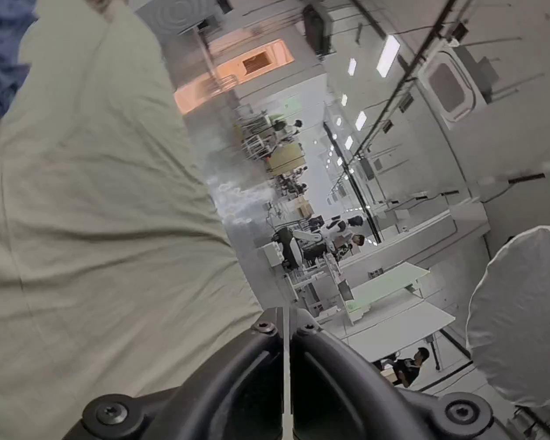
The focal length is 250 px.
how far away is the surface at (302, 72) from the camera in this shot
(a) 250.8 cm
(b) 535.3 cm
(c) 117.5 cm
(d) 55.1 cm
b
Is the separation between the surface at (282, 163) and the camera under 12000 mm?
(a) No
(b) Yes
b
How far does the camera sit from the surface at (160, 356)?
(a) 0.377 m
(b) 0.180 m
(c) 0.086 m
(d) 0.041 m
a
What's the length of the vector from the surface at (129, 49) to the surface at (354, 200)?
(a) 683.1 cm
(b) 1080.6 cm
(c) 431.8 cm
a
